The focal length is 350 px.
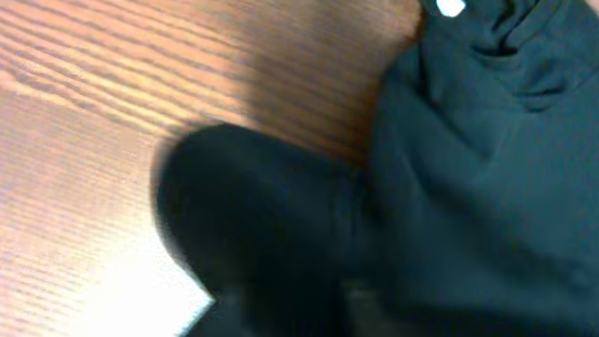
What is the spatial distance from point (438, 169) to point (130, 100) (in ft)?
0.699

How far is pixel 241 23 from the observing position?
24.1 cm

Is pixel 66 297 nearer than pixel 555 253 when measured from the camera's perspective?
Yes

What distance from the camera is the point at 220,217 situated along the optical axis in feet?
0.739

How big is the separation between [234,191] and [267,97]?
0.069 meters

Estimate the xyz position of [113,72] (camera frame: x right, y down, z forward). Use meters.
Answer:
(-0.125, -0.064, 0.232)

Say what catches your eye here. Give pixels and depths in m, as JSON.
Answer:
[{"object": "T-shirt", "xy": [487, 171], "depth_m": 0.244}]

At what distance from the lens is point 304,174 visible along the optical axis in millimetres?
231

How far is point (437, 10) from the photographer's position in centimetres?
24.8

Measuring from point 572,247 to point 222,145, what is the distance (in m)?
0.266

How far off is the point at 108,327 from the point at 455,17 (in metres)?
0.319

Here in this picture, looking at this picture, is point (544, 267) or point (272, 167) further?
point (544, 267)

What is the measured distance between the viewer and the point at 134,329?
0.234m

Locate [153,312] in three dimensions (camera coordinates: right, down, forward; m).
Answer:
(-0.099, 0.098, 0.236)

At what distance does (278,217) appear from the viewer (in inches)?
8.87

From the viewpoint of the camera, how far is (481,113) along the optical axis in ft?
0.784

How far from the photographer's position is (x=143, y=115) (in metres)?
0.234
